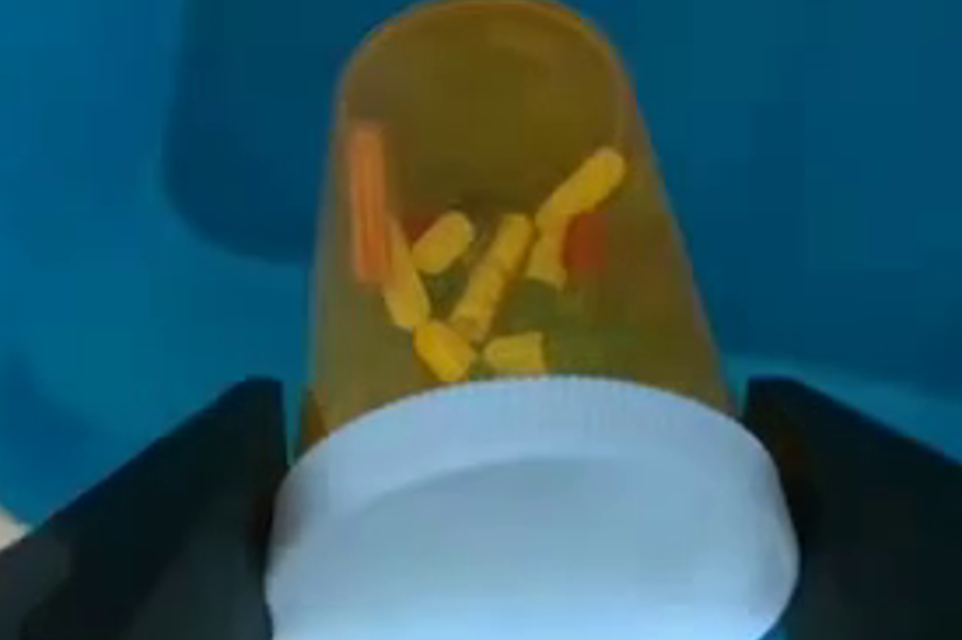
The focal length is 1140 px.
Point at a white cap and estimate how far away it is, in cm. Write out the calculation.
Position in the image: (533, 536)
Edges: (274, 547), (795, 547)
Apparent size = 795 - 274 = 521 px
Actual size ≈ 4.0 cm
Distance from the camera = focal length * actual size / apparent size = 1140 * 4.0 / 521 = 8.8 cm
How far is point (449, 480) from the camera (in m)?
0.083
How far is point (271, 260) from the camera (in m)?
0.196
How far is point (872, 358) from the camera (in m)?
0.204
